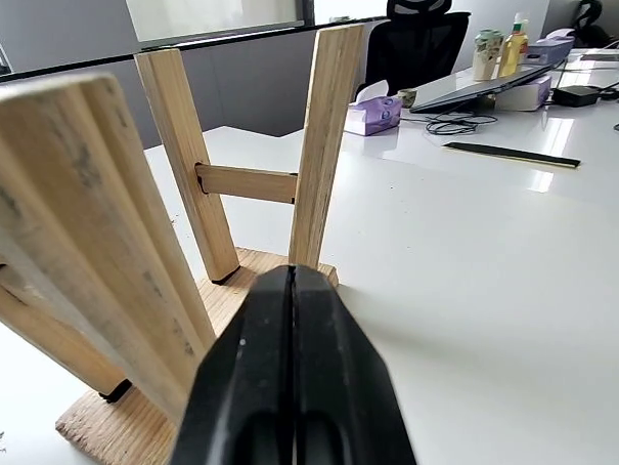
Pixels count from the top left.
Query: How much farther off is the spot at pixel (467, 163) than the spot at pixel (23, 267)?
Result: 19.4 in
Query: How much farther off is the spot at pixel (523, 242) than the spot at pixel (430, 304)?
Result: 2.7 in
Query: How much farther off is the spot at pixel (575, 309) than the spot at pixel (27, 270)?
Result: 7.6 in
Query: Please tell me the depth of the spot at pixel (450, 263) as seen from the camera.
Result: 13.6 in
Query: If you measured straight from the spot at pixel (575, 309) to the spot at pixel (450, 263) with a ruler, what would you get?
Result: 4.4 in
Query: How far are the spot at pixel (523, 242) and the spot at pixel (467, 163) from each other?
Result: 9.9 in
